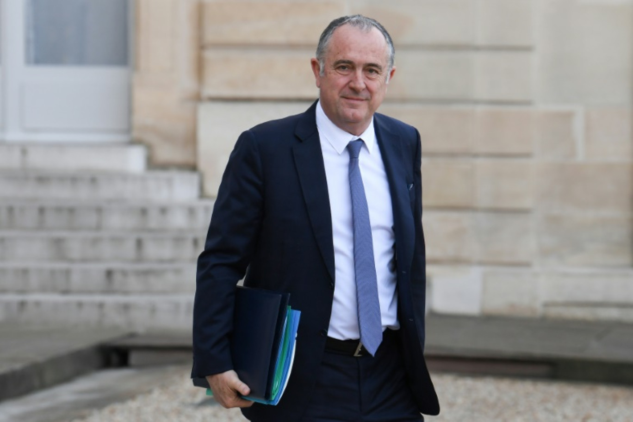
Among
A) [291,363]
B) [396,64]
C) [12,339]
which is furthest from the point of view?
[396,64]

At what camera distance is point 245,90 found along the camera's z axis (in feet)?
59.1

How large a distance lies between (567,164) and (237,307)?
40.6 ft

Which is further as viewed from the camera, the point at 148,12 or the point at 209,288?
the point at 148,12

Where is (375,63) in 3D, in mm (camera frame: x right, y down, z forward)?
(154, -381, 5691)

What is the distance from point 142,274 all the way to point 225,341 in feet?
34.4

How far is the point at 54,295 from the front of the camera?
52.0 feet

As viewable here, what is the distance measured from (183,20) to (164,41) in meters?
0.25

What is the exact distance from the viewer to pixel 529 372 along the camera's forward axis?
13.7 meters

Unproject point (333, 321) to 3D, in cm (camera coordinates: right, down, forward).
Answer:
(4, 28, 568)

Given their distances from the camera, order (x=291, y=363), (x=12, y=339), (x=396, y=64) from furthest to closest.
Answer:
(x=396, y=64) > (x=12, y=339) > (x=291, y=363)

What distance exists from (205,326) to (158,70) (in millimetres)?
12865

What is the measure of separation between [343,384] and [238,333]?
1.00 ft

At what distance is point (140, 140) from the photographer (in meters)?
18.4

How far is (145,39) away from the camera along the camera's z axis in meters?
18.3

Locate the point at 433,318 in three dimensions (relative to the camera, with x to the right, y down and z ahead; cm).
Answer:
(92, 84, 1728)

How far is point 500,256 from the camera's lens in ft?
58.4

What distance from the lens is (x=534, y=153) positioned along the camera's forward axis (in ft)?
58.6

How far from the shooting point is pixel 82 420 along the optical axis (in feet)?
35.7

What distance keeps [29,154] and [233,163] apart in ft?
41.7

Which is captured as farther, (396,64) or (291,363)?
(396,64)

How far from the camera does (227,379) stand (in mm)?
5543

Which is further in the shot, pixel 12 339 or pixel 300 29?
pixel 300 29
